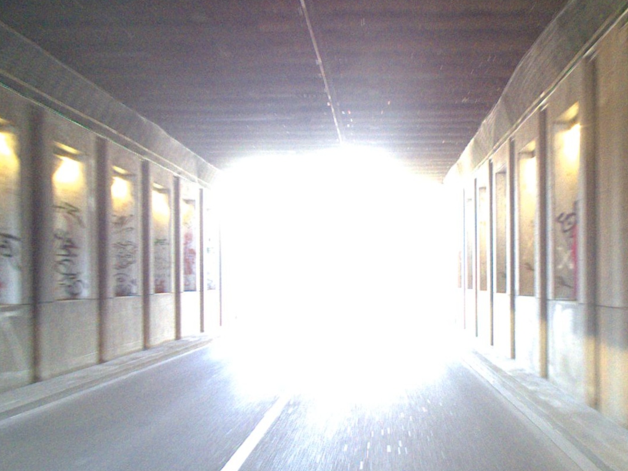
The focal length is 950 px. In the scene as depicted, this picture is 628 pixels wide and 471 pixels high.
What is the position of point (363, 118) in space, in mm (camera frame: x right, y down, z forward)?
(1042, -2302, 19779)

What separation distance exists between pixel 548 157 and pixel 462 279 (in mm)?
14809

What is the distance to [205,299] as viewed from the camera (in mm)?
26788

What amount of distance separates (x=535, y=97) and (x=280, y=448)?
831cm

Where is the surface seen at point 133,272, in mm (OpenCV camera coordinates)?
(-3619, 706, 19486)

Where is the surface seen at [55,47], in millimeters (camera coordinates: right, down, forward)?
(-3538, -2460, 13568)

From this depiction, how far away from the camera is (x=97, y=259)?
1658 cm

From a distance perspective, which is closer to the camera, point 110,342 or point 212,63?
point 212,63

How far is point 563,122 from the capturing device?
12.6 meters

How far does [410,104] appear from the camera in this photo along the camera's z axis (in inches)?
696

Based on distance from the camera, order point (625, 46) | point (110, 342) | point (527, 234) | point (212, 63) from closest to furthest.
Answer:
point (625, 46)
point (212, 63)
point (527, 234)
point (110, 342)

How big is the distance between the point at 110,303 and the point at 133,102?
3482 millimetres

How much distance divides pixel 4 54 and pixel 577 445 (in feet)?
28.9

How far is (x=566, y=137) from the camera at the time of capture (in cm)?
1280

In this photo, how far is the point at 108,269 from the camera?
57.0 feet

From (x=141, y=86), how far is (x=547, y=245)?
8015mm

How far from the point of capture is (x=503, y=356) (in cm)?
1762

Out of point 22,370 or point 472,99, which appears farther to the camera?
point 472,99

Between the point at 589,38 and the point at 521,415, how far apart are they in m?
4.31

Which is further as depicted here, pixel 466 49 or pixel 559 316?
pixel 466 49

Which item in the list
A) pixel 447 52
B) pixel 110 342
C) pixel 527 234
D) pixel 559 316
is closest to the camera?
pixel 559 316

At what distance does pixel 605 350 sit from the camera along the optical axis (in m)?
9.85

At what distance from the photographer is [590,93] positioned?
10.8 m
